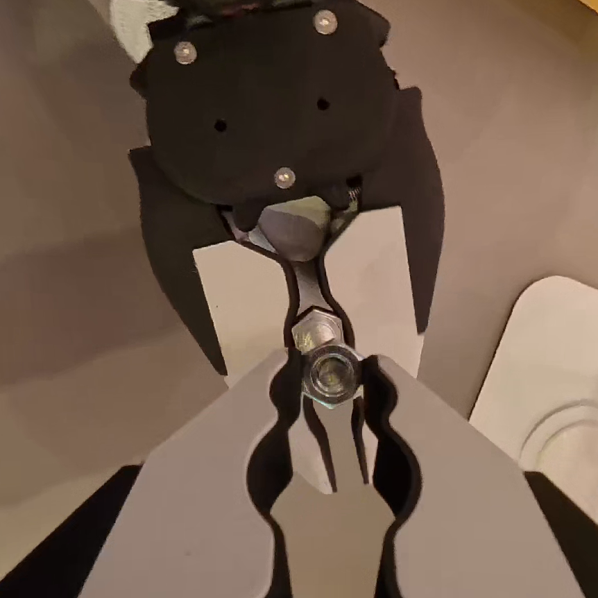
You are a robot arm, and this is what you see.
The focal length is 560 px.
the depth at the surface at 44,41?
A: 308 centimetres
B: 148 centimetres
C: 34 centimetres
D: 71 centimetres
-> C
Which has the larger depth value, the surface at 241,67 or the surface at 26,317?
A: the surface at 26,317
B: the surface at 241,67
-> A
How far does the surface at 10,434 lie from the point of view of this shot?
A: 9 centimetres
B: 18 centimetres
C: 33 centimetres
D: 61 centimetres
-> C
